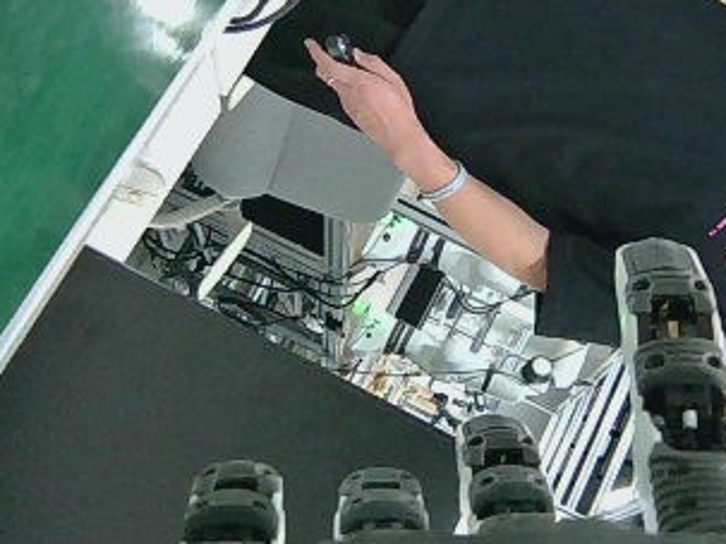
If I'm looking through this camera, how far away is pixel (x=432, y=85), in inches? Approximately 46.6 inches.
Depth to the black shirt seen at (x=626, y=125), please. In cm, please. Approximately 114.5 centimetres.
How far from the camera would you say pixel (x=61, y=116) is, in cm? Approximately 24.0 centimetres.
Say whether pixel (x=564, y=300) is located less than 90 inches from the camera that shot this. Yes.
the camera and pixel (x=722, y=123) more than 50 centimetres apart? Yes.
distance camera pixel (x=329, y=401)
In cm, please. Approximately 54.9 centimetres.
